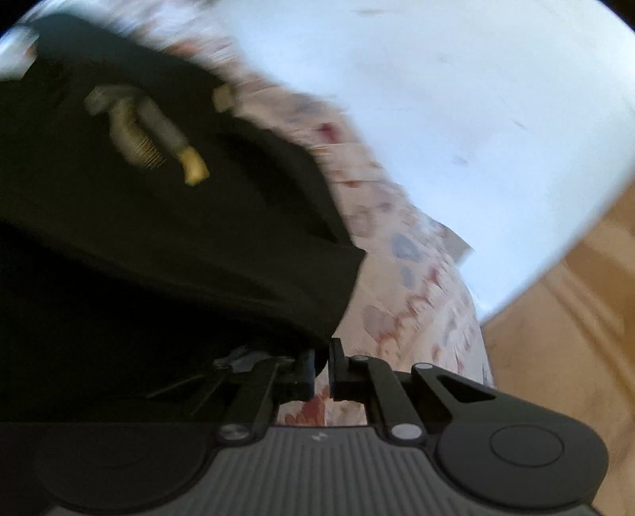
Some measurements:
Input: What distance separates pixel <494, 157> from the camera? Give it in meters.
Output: about 1.026 m
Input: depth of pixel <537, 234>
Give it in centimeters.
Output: about 105.4 cm
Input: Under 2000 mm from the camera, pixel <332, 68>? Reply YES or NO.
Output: YES
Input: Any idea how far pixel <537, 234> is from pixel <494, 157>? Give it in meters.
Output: about 0.400 m
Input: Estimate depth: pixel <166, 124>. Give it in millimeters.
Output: about 247 mm
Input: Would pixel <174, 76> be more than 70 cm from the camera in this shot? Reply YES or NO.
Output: NO
